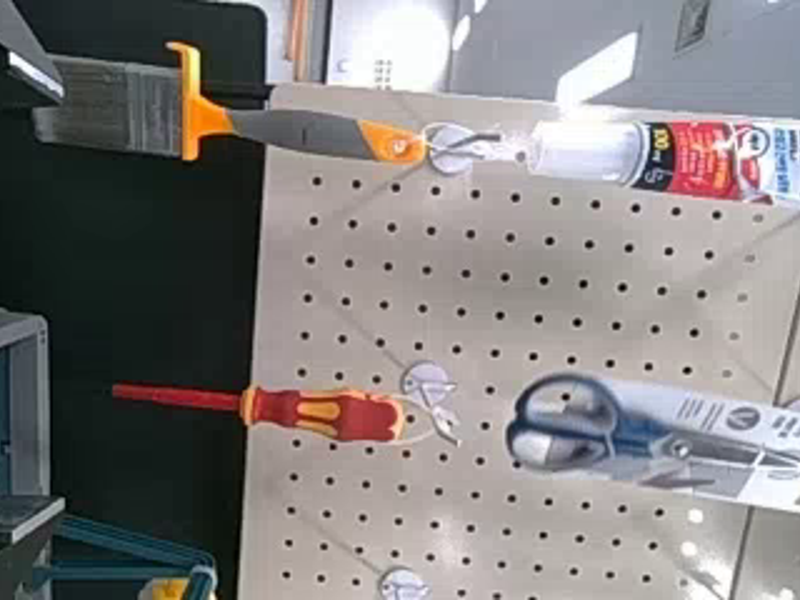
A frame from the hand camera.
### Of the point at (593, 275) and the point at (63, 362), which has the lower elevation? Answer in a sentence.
Of the point at (593, 275) and the point at (63, 362), the point at (63, 362) is lower.

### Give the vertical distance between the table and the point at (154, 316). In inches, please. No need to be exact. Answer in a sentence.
Measured up from the table, the point at (154, 316) is at 0in.

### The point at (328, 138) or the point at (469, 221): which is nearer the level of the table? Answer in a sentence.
The one that's lower is the point at (469, 221).

